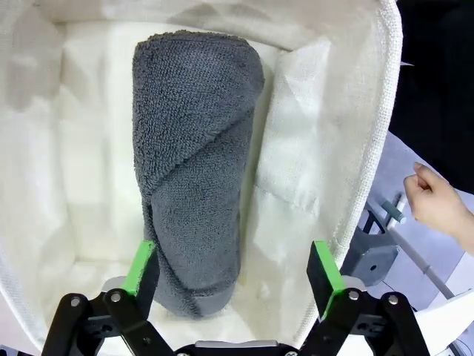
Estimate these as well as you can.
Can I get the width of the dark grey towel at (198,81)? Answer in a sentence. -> It's about 68mm across.
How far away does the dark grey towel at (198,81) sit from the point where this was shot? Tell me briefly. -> Around 132mm.
